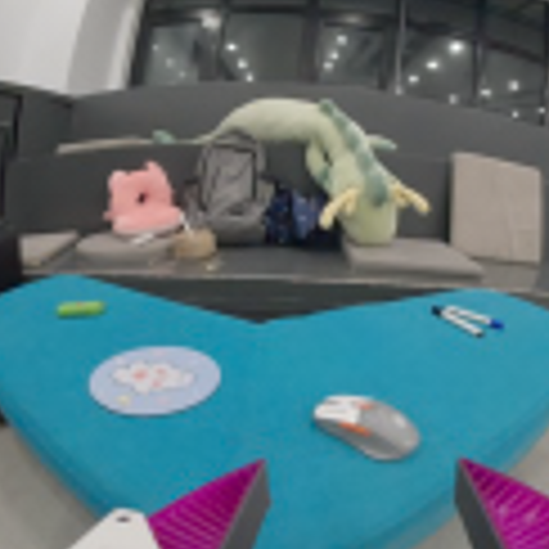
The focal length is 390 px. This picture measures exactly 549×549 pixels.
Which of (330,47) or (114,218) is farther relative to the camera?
(330,47)

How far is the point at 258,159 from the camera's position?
148.0 cm

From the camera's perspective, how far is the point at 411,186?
1.586 metres

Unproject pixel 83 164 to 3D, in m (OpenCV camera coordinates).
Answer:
(-0.906, -0.516, 1.604)

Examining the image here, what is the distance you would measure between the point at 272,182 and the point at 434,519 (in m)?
1.315

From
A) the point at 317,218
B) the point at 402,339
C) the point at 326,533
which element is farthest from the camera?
the point at 317,218

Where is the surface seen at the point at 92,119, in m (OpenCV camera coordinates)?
(-1.173, -0.961, 2.092)

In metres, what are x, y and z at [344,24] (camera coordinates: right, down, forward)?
(0.430, -2.050, 2.703)

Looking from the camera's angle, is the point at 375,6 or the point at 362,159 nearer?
the point at 362,159

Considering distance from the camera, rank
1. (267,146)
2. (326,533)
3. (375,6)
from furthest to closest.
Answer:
(375,6)
(267,146)
(326,533)

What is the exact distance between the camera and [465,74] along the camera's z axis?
8.975 feet

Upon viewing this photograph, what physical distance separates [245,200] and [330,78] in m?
1.948

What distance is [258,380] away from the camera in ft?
1.783

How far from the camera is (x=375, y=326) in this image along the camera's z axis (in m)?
0.754

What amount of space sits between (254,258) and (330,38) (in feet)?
7.826

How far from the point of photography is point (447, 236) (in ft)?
5.333

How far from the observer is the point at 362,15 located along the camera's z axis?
2.664m

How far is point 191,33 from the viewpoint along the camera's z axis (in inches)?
108.31

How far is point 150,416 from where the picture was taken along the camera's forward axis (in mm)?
448

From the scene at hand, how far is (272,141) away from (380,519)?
5.030ft

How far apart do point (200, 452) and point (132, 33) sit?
10.818 feet

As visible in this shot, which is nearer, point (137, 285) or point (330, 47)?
point (137, 285)

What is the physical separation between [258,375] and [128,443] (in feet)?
0.730
